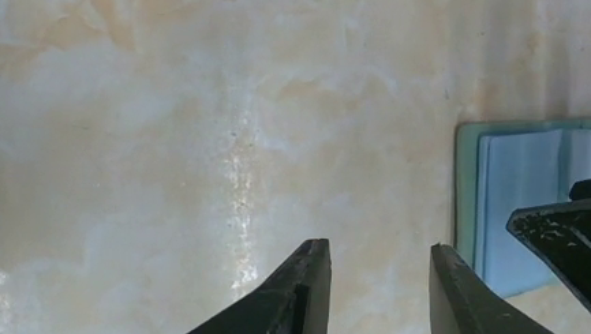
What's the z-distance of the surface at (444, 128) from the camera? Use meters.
0.300

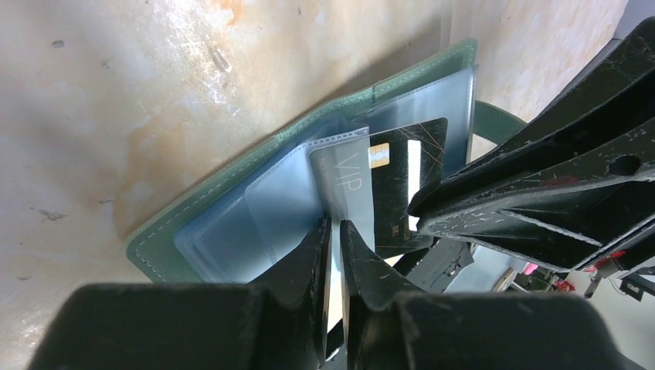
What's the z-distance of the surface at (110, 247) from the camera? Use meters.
0.094

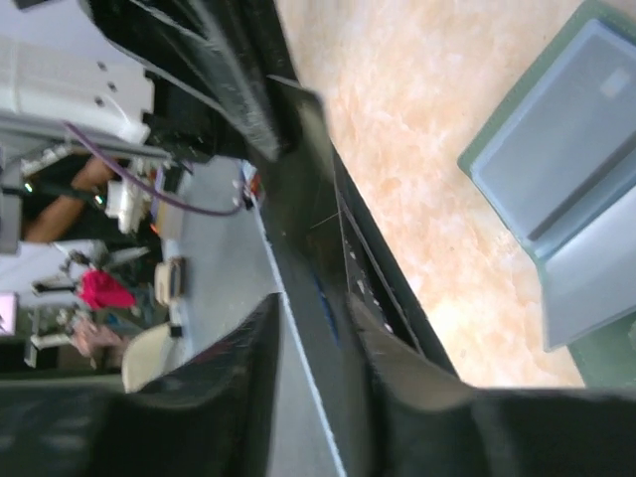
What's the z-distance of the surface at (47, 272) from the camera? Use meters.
2.832

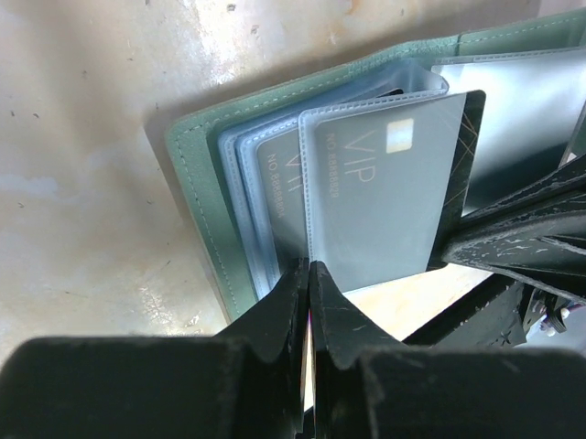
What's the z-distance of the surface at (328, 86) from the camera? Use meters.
0.121

